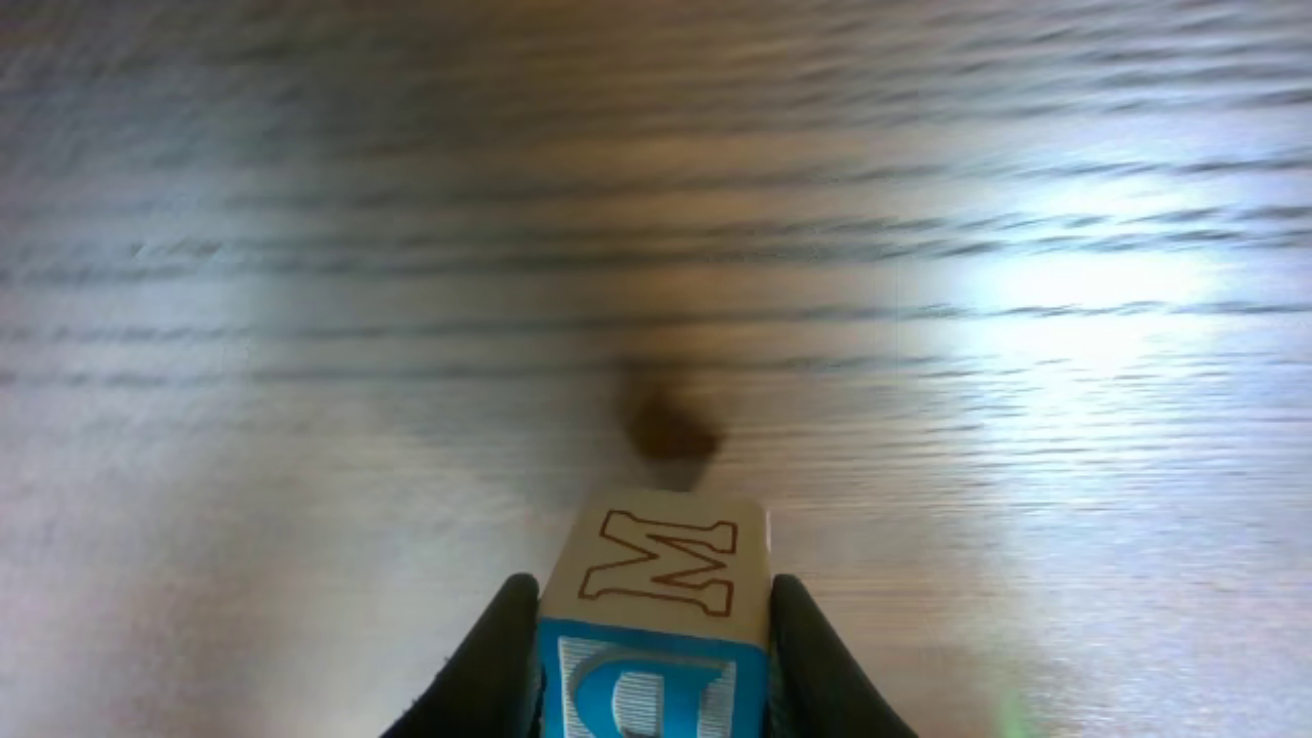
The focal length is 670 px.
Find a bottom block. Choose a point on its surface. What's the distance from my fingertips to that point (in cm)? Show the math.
Where the fingertips would meet: pixel (648, 611), depth: about 9.5 cm
Bottom block: pixel (640, 683), depth: about 7.9 cm
Ahead = object depth - fingertip depth = 7.9 - 9.5 = -1.6 cm
Right of the fingertips: about -0.1 cm
Down from the fingertips: about 0.3 cm
Straight-line distance = sqrt(ahead^2 + right^2 + down^2) = sqrt((-1.6)^2 + (-0.1)^2 + 0.3^2) = 1.6 cm
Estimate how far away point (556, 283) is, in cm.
9.1
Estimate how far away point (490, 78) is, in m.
0.072
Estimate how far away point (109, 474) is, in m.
0.130
